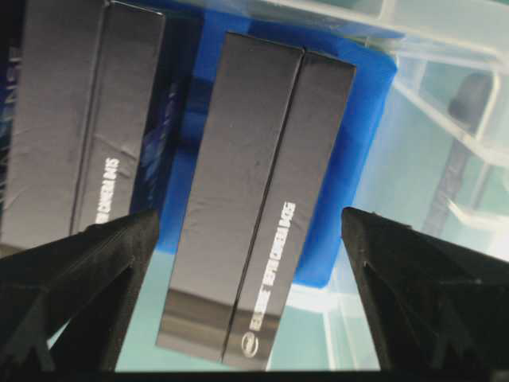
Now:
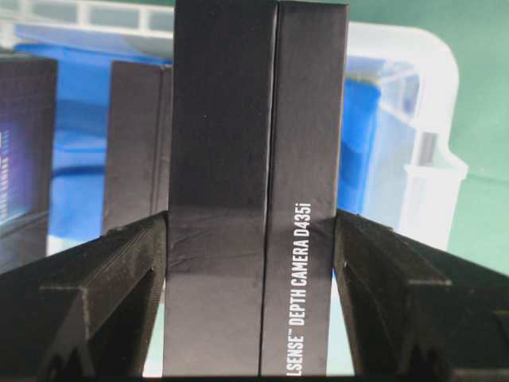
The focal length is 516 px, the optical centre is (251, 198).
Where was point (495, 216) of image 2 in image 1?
hidden
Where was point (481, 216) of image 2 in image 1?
hidden
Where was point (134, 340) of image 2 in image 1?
on the gripper
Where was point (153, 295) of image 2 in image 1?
on the gripper
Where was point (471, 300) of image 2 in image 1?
on the gripper
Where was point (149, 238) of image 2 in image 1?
on the gripper
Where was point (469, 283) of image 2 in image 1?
on the gripper
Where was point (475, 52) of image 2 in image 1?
out of view
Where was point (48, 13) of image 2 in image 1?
out of view
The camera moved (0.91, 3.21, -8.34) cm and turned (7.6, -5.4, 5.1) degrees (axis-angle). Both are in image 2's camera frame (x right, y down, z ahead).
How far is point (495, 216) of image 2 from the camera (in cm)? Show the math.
Match in image 1: hidden, so can't triangulate
Depth ~ 39.2 cm
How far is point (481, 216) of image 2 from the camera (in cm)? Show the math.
Match in image 1: hidden, so can't triangulate
Depth ~ 39.4 cm
